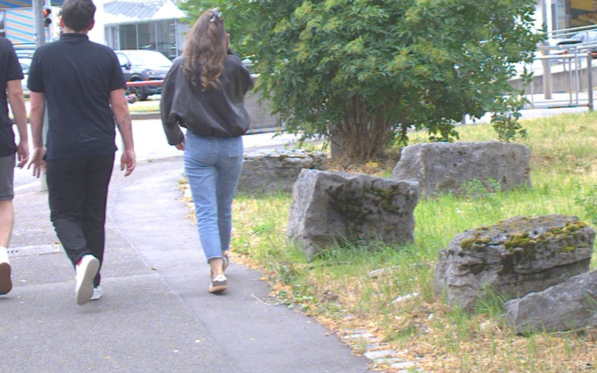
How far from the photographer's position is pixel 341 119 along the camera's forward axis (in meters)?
19.7

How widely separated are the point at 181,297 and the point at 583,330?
309cm

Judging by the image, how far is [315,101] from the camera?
19.8 metres

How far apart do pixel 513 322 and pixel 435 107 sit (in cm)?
953

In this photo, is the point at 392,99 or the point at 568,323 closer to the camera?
the point at 568,323

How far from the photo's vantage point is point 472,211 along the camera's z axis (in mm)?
15165

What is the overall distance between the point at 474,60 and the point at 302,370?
10.1m

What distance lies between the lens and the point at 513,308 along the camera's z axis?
10.00 meters

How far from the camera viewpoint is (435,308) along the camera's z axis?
34.7ft

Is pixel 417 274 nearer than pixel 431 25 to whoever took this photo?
Yes

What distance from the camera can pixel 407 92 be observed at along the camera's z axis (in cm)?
1916

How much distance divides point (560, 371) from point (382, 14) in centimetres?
1049

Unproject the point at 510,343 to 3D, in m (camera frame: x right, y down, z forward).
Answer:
(0.99, 0.73, 9.64)

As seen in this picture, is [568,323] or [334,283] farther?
[334,283]

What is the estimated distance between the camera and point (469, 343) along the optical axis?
9.77 metres

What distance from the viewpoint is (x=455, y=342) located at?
983 cm

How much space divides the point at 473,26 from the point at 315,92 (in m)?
1.65

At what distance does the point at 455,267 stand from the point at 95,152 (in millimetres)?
2098

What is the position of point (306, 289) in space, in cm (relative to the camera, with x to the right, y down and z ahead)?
(5, 58, 1165)

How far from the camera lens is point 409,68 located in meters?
18.9

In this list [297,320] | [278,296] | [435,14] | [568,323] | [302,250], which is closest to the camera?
[568,323]

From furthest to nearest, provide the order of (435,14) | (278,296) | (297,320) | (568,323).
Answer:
1. (435,14)
2. (278,296)
3. (297,320)
4. (568,323)

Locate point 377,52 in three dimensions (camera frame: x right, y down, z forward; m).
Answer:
(0.74, -1.24, 18.97)
